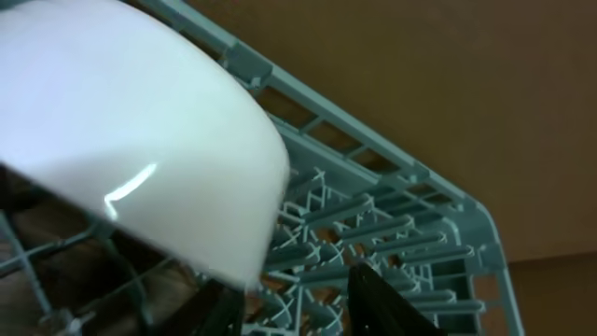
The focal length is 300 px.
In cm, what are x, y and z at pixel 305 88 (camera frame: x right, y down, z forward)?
(0.7, -5.7, 22.1)

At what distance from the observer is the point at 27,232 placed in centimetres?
16.7

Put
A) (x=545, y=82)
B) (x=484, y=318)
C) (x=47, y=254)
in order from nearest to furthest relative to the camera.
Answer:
(x=47, y=254) → (x=545, y=82) → (x=484, y=318)

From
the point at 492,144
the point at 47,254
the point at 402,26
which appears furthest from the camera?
the point at 492,144

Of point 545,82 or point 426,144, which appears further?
point 426,144

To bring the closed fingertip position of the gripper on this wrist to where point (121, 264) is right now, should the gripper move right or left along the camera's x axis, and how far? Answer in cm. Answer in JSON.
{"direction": "left", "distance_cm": 11.0}

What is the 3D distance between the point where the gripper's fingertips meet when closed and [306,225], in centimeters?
18.0

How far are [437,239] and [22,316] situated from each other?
302 millimetres

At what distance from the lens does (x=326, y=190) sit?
310 millimetres

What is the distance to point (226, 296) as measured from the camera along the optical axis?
0.07m

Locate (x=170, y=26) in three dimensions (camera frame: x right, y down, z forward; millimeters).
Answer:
(-76, -85, 182)

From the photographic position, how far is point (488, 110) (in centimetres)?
24.9

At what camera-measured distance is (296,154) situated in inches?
10.39

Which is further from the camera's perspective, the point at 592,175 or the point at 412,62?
the point at 592,175

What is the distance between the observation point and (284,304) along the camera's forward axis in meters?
0.23

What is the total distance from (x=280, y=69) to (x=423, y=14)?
0.10m

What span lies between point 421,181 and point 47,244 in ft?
0.97

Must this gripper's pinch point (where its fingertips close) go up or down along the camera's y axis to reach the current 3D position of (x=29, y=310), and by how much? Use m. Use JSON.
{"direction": "down", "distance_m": 0.040}

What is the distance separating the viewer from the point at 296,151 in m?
0.26

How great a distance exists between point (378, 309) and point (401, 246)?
0.26 m

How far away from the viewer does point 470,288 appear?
0.34m

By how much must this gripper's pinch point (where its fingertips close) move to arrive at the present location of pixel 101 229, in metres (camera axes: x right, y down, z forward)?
(-0.123, 0.005, 0.095)

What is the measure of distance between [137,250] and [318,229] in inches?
6.10

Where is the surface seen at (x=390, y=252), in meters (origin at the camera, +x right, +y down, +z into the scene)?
(0.099, 0.090, 0.317)

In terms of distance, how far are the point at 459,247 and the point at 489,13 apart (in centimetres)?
23.0

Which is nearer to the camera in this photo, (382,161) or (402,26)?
(402,26)

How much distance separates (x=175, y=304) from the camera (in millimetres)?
199
